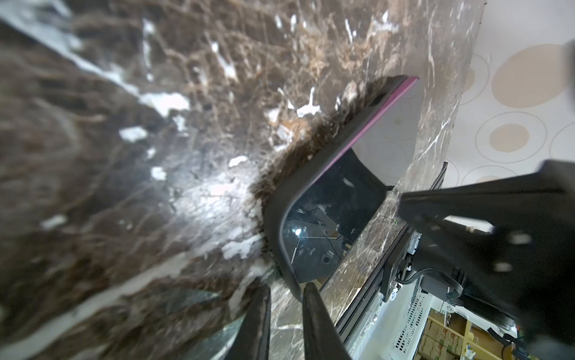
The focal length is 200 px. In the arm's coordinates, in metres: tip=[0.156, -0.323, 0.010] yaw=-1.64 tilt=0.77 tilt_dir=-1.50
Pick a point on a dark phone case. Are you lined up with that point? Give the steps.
Dark phone case: at (318, 169)
Spot straight below the gripper: (270, 285)
Gap right in the picture ≈ 0.020 m
Gap up in the picture ≈ 0.055 m
Picture right, in the arm's axes = (cos(yaw), sin(yaw)) = (cos(-1.64), sin(-1.64)) = (-0.069, -0.998)
Picture up, in the arm's axes = (-sin(yaw), cos(yaw)) = (0.998, -0.069)
Move = gap right · picture right + gap up · picture up = 0.020 · (-0.069, -0.998) + 0.055 · (0.998, -0.069) = (0.054, -0.024) m
Goal = tip + move = (0.156, -0.323) + (0.054, -0.024) = (0.210, -0.347) m
Distance to move = √(0.054² + (-0.024)²) = 0.059 m
Lined up (within 0.02 m)? 0.059 ≥ 0.02, so no
